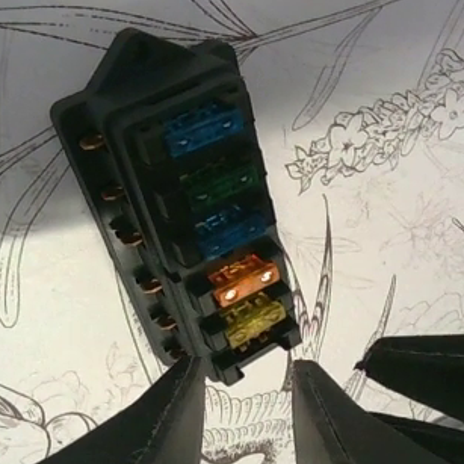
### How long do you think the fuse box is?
Somewhere around 10.0 centimetres.

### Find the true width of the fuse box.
I'd estimate 5.0 centimetres.

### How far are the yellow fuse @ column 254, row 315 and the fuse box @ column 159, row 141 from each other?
Around 6.1 centimetres, point to point.

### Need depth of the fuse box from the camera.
About 13.8 centimetres from the camera.

